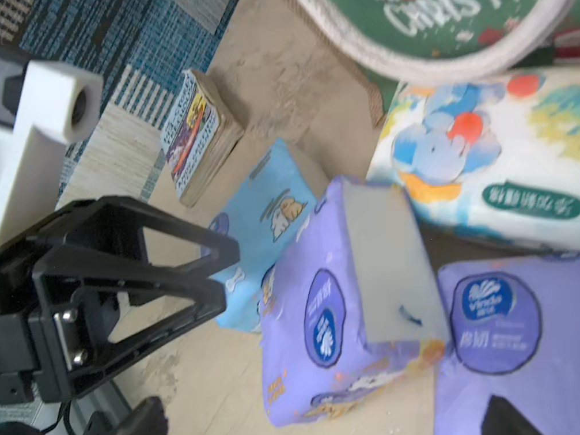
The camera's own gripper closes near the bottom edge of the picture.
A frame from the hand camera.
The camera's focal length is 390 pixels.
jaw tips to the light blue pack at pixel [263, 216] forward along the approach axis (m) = 0.224
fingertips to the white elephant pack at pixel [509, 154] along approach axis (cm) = 13.2
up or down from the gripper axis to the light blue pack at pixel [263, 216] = down
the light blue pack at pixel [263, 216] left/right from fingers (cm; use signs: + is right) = -5.3
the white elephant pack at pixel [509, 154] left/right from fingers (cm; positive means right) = 9.6
